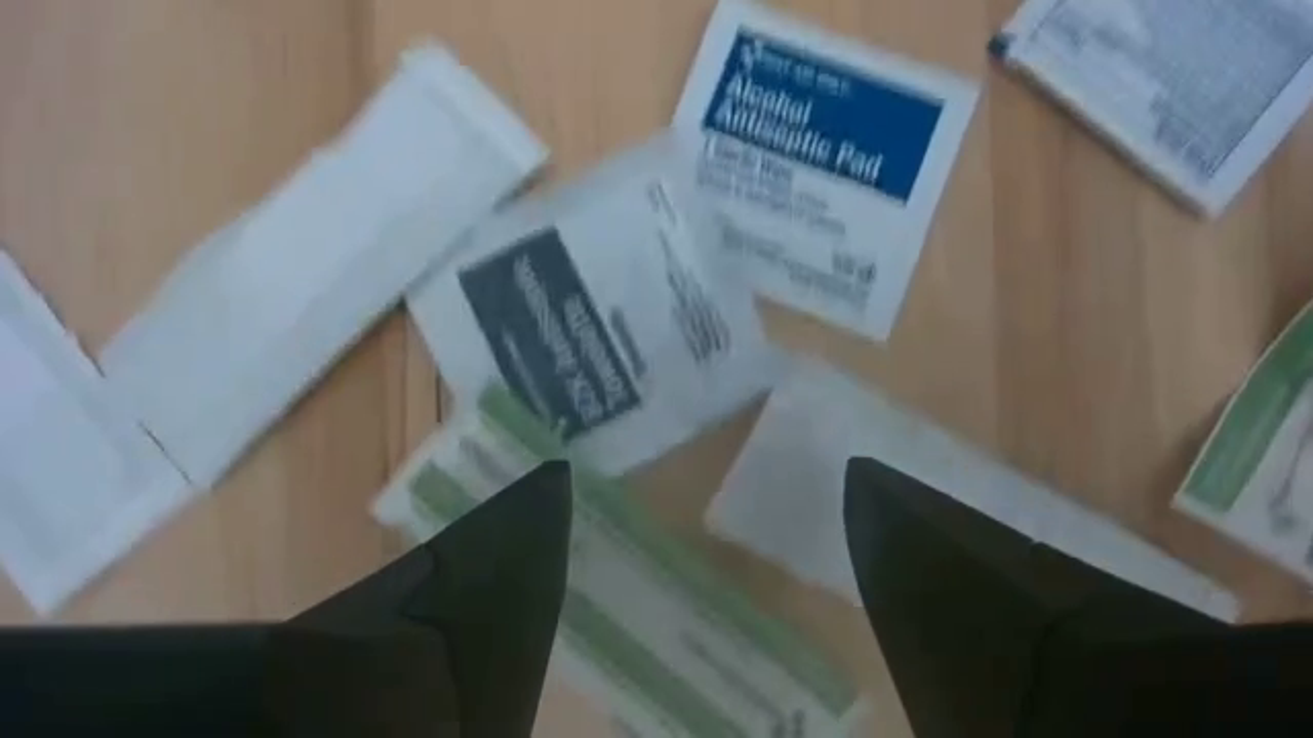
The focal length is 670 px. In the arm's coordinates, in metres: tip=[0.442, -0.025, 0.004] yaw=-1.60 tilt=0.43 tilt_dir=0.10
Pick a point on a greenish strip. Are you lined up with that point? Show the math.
Greenish strip: pixel (618, 597)
Where the gripper would land: (712, 479)
Offset right in the picture ≈ -0.017 m
Offset up in the picture ≈ -0.022 m
Picture right, in the arm's axes = (cos(yaw), sin(yaw)) = (cos(-1.60), sin(-1.60)) = (-0.029, -1.000)
Picture up, in the arm's axes = (-sin(yaw), cos(yaw)) = (1.000, -0.029)
Move = offset right * picture right + offset up * picture up = -0.017 * (-0.029, -1.000) + (-0.022) * (1.000, -0.029) = (-0.022, 0.018) m
New position = tip + move = (0.442, -0.025) + (-0.022, 0.018) = (0.420, -0.007) m
Length of the move = sqrt((-0.022)^2 + 0.018^2) = 0.028 m
Lined up (within 0.02 m)? 0.028 >= 0.02, so no
